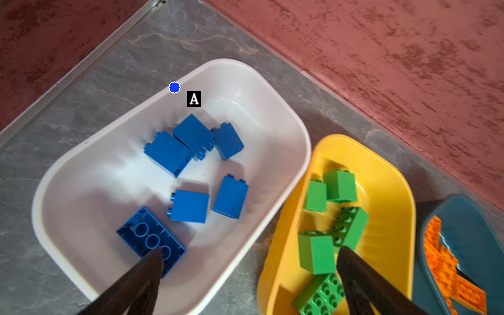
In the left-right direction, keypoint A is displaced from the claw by 3.0 in to the left.
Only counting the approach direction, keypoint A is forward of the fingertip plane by 5.3 in.
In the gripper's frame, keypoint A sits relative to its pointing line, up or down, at 2.5 in up.
